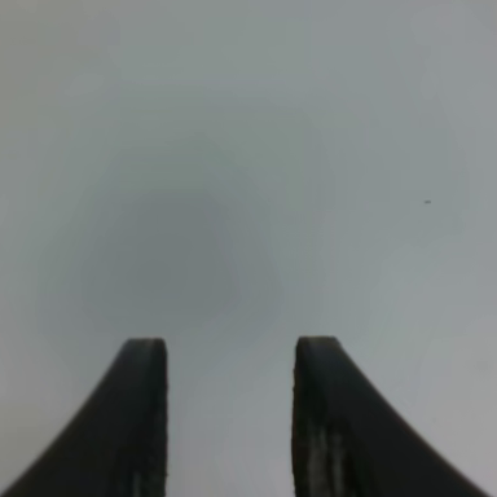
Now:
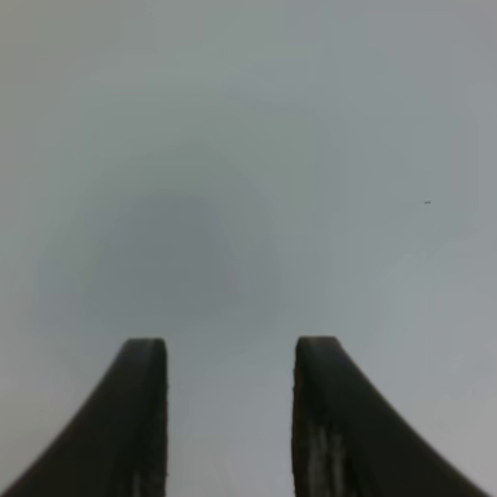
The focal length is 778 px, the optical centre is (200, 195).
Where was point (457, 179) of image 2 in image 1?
[456, 178]
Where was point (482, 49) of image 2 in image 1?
[481, 48]
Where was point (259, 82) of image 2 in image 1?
[258, 81]
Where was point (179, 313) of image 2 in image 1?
[178, 313]
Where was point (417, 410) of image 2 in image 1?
[416, 410]
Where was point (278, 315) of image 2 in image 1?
[277, 314]
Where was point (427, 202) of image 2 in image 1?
[427, 201]
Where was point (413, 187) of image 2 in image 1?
[412, 186]
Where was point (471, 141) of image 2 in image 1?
[471, 140]
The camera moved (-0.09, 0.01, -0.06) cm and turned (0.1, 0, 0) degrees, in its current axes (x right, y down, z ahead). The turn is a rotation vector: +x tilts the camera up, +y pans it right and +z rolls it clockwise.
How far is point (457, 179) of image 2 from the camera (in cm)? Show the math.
Same point in image 1: (456, 178)
Lens distortion: small
Corrected for the turn = (456, 178) rotated by (-0.1, 0, 0) degrees = (456, 179)
Parallax in x = 456 - 457 = -1 px, too small to triangulate
Depth by eye ≈ 47.3 cm
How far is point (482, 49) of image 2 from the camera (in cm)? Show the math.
Same point in image 1: (481, 48)
Lens distortion: small
Corrected for the turn = (481, 48) rotated by (-0.1, 0, 0) degrees = (481, 49)
Parallax in x = 481 - 482 = -1 px, too small to triangulate
Depth by eye ≈ 55.3 cm
